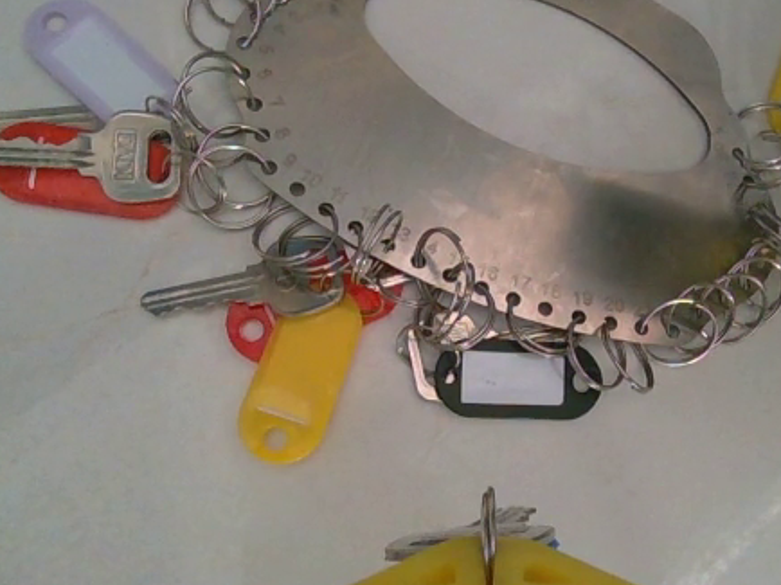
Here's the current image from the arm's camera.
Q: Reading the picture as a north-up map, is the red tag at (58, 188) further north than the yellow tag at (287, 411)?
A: Yes
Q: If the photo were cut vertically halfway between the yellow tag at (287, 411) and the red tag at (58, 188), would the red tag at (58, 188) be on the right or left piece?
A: Left
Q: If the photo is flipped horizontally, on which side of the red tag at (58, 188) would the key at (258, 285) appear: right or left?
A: Left
